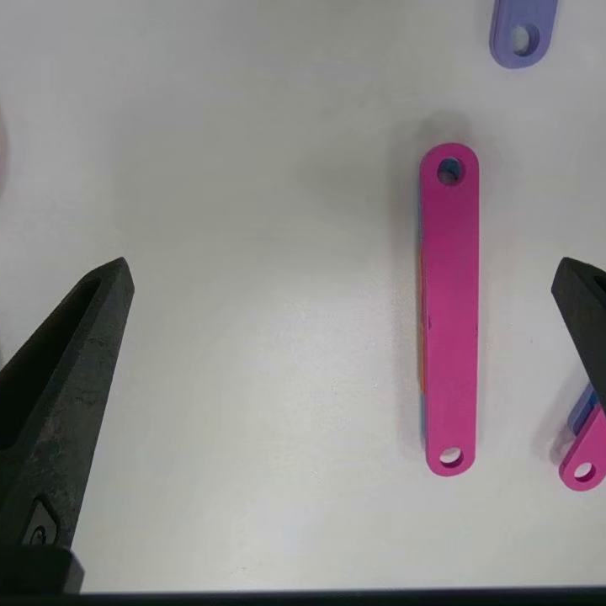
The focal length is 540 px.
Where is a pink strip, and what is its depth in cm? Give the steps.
Pixel: (450, 162)
Opposite edges: (422, 309), (478, 309)
Span in pixels = 478 − 422 = 56 px
Real span ≈ 2.1 cm
Depth = focal length × real span / span in pixels = 540 × 2.1 / 56 = 20.2 cm
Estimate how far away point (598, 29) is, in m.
0.182
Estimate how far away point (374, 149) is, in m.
0.187
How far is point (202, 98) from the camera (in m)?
0.177
